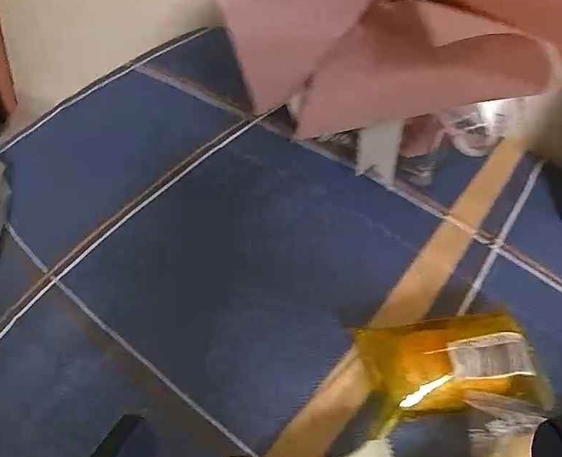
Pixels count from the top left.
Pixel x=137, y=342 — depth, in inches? 10.2 in
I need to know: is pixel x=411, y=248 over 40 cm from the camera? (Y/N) N
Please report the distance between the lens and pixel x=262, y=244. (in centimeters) 31.0 cm
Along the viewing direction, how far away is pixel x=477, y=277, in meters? 0.292 m
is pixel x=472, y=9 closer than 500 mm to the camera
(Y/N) Y
